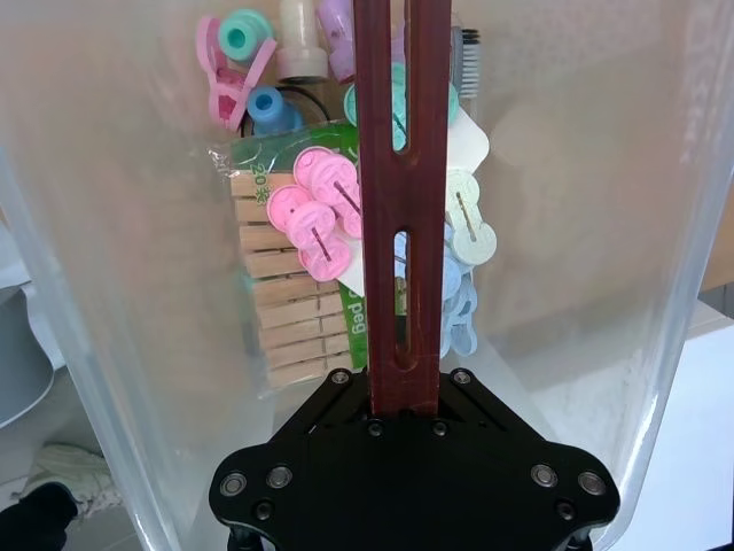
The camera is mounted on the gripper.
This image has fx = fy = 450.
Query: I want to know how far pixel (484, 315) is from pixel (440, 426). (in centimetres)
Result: Just about 26.8cm.
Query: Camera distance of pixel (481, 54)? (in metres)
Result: 0.289m, roughly.
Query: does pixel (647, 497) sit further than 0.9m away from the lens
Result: no
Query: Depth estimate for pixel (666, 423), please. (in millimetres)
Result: It's 406mm away.
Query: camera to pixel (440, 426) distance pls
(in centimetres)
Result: 12.5cm or so.
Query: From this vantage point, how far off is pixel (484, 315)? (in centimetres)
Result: It's 38.1cm away.
